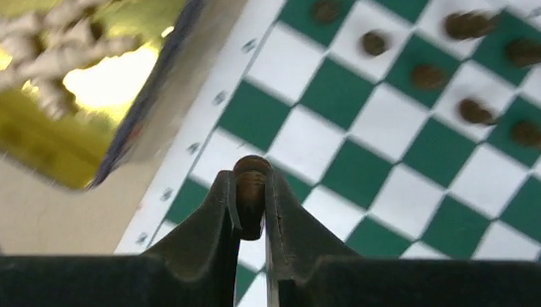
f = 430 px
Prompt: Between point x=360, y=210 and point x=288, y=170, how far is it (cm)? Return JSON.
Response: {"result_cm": 5.3}

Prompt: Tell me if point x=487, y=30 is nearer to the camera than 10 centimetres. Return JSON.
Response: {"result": false}

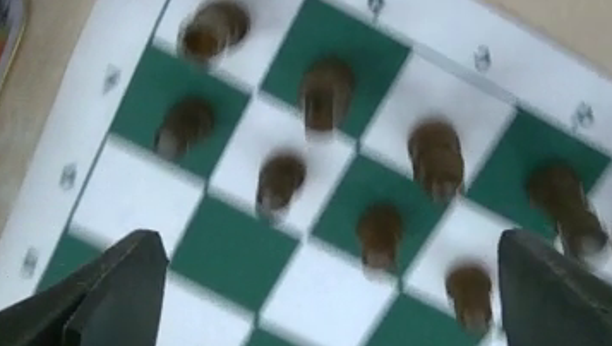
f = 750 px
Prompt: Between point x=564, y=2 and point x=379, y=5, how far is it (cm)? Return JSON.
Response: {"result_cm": 5.5}

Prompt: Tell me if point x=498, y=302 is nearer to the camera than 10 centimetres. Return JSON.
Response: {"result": false}

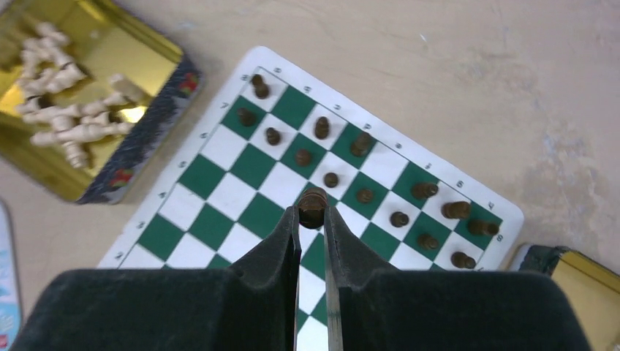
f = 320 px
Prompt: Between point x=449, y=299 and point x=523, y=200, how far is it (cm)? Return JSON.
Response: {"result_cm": 35.0}

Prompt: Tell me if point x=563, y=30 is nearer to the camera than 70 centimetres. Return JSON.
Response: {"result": true}

